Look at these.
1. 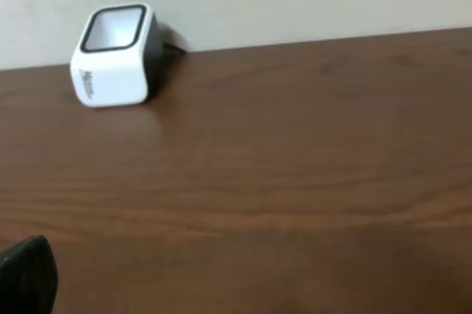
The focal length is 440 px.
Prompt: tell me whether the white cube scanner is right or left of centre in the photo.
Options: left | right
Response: left

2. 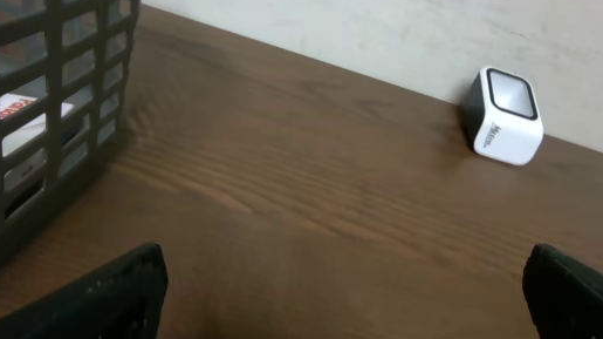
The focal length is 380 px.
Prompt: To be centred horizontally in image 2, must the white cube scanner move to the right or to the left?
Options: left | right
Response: left

